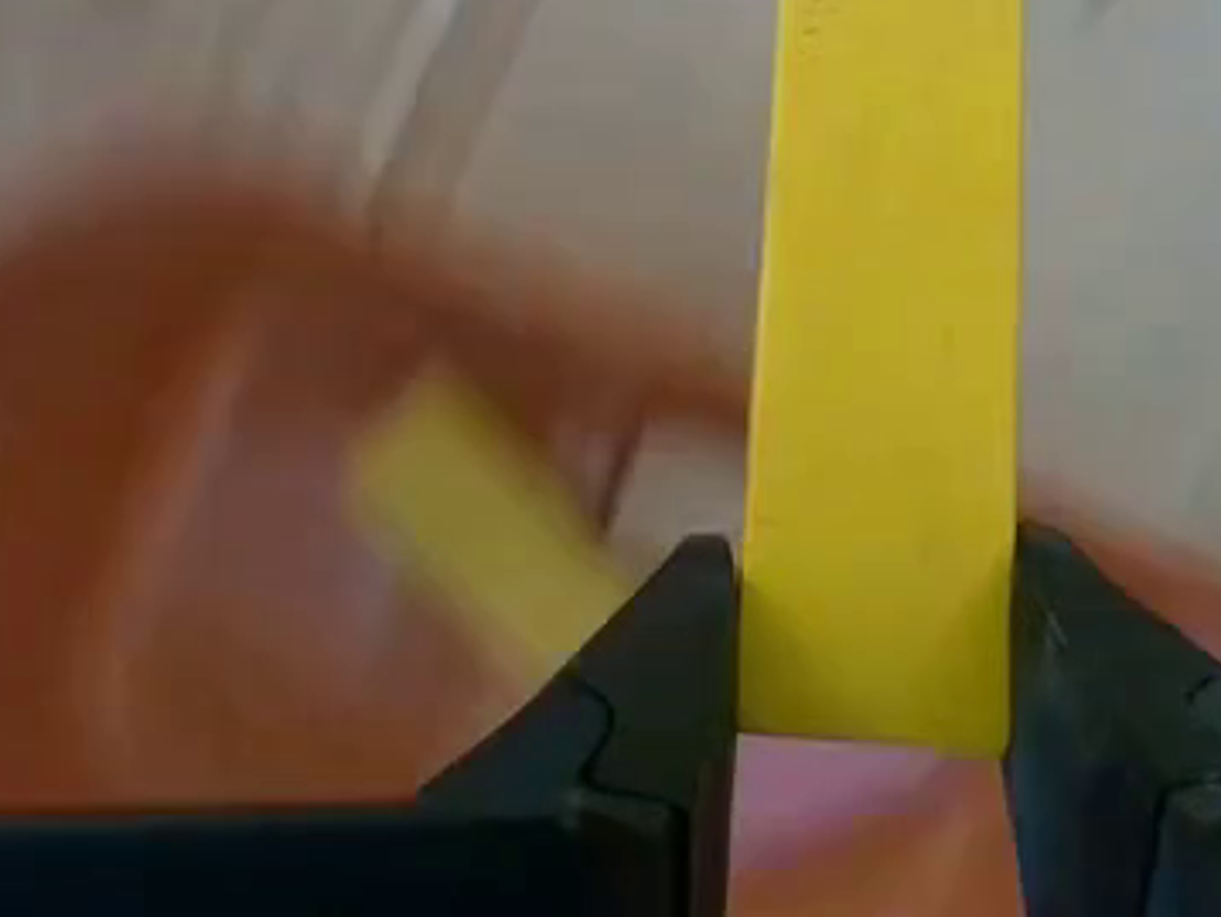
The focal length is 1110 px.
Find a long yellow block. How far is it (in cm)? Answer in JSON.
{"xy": [881, 356], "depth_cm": 9.7}
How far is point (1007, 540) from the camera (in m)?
0.093
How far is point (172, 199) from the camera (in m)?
0.195
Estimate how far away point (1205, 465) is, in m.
0.244
